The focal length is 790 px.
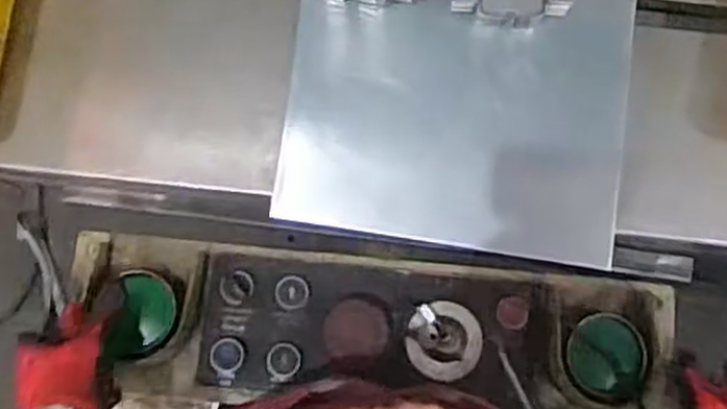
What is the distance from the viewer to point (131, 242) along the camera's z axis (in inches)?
29.78

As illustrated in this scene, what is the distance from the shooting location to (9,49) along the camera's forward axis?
0.630 m

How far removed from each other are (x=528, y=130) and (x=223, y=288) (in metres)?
0.316

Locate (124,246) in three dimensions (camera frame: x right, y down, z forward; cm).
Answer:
(-22.3, 3.9, 75.6)

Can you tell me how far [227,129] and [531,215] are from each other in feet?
0.815

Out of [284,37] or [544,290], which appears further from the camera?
[544,290]

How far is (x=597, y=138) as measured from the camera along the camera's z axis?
24.01 inches

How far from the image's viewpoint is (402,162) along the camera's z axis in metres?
0.614

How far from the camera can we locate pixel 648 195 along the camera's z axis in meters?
0.646

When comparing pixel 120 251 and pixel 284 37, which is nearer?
pixel 284 37

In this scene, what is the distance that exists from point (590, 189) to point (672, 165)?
0.284ft

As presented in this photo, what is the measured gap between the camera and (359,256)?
0.761 m

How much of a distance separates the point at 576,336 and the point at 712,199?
17.0 cm

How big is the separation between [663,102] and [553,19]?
0.396 ft

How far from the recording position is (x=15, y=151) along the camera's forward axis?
0.630 metres

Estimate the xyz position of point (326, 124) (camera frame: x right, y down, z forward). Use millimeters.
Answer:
(-28, -62, 614)

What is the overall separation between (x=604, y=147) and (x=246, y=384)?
38.4cm

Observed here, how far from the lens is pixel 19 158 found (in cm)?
63.2

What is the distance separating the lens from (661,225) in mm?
640

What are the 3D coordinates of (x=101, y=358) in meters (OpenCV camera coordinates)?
(-0.203, 0.119, 0.633)

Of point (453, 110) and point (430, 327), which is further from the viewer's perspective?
point (430, 327)
